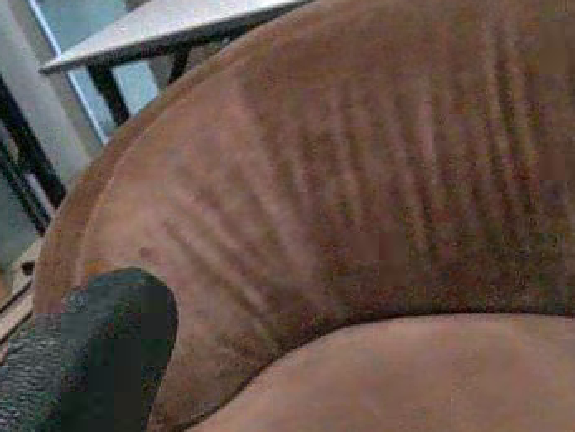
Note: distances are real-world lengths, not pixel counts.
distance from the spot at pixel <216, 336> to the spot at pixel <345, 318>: 6.5 inches
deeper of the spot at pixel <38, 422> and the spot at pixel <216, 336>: the spot at pixel <216, 336>
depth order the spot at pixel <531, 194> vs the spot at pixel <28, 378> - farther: the spot at pixel <531, 194>
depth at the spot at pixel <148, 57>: 40.5 inches
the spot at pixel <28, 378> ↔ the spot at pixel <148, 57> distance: 39.7 inches
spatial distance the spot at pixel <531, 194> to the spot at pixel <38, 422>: 26.7 inches
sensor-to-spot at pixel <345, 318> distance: 32.8 inches
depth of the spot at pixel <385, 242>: 30.3 inches
